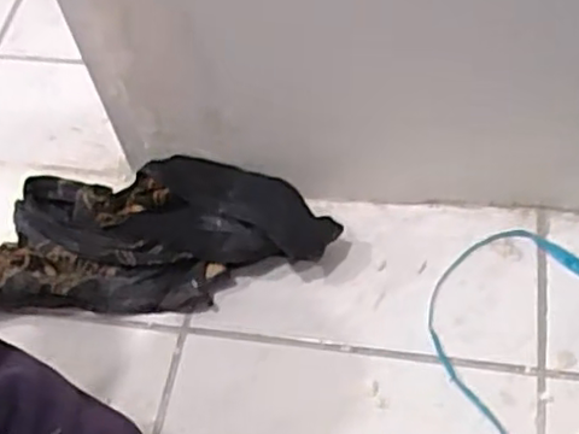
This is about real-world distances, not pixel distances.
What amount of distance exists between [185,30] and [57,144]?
0.285 metres

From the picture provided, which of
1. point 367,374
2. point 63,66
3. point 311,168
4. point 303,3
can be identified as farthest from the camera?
point 63,66

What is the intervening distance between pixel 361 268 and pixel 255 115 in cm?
16.5

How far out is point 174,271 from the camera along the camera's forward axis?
693 mm

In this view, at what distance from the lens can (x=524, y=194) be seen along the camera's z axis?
72.1 centimetres

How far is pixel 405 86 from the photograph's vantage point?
2.122 ft

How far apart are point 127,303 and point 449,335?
277 millimetres

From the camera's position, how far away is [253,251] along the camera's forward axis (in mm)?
679

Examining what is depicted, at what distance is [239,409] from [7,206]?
32.7 cm

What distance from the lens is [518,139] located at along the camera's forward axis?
0.687 m

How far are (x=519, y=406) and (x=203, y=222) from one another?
0.297 meters

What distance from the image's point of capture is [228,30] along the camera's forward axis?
0.595 metres

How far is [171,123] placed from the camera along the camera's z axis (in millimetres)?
680

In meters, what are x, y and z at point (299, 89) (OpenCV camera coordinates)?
(0.008, -0.104, 0.647)

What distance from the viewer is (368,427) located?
630mm

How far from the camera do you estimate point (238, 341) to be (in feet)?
2.240

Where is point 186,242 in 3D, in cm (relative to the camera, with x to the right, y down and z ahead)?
(-8.9, 2.2, 68.5)

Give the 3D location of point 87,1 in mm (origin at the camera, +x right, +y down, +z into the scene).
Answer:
(-149, -159, 588)

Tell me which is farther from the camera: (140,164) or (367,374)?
(140,164)

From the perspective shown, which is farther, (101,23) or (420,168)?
(420,168)

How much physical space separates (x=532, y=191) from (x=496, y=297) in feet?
0.366

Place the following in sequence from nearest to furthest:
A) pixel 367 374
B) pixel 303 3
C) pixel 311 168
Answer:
pixel 303 3
pixel 367 374
pixel 311 168

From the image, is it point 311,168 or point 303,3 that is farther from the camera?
point 311,168
